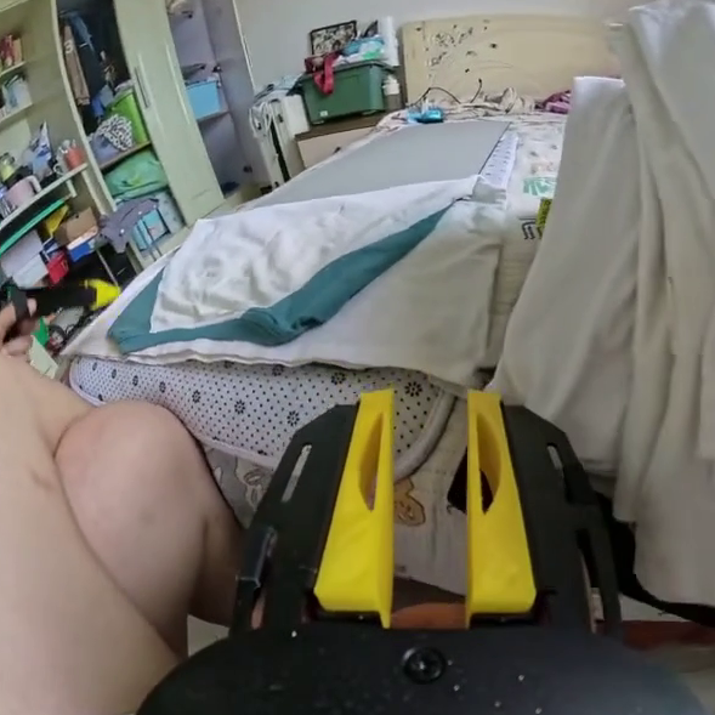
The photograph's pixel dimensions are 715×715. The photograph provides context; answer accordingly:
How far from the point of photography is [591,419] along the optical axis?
11.1 centimetres

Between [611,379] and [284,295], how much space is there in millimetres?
269

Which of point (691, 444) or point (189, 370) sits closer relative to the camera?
point (691, 444)

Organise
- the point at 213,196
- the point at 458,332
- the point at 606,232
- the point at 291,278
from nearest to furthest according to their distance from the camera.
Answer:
1. the point at 606,232
2. the point at 458,332
3. the point at 291,278
4. the point at 213,196

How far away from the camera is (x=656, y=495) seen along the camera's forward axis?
0.267 ft

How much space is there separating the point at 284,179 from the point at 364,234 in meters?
1.98

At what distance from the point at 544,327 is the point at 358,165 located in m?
0.77

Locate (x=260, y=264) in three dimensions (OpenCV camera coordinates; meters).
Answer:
(-0.110, -0.104, 0.379)

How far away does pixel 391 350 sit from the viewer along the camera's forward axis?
0.784ft

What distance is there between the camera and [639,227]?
0.374 ft

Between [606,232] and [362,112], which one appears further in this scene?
[362,112]

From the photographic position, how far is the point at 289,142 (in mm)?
1813

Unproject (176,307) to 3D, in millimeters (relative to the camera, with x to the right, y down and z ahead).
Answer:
(-203, -58, 363)

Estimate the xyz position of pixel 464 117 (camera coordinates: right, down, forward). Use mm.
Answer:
(427, -1115, 1323)

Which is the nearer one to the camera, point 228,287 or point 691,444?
point 691,444

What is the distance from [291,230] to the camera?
1.396 ft

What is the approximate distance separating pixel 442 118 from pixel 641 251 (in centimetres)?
164.7

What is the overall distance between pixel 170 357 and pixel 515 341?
300 mm

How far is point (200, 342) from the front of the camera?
300 mm

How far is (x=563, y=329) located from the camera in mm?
131

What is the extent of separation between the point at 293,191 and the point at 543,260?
662mm

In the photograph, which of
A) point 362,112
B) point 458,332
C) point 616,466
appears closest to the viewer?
point 616,466

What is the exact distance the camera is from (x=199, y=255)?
1.540 feet
